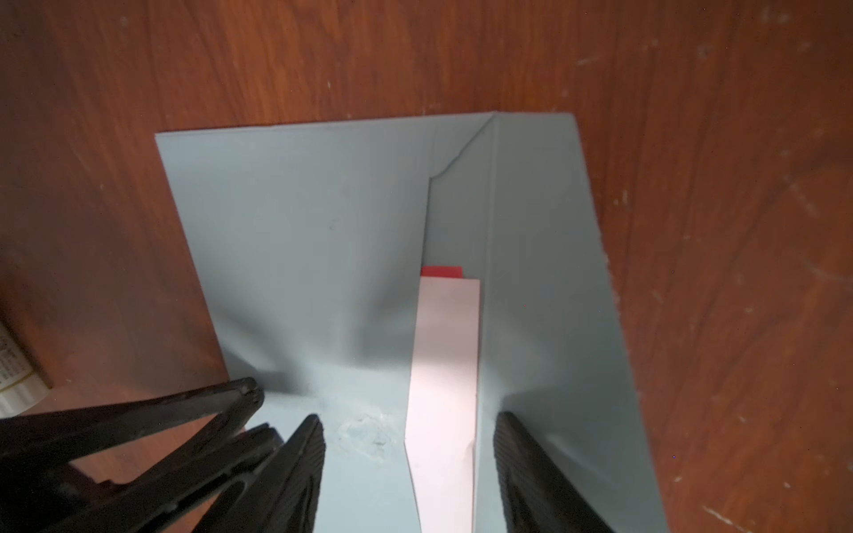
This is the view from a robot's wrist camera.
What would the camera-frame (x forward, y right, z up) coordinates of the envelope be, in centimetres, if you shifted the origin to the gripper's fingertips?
(0.6, -3.5, 5.9)
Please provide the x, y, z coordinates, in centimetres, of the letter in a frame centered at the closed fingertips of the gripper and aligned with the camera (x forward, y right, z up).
(1.0, 1.4, 1.5)
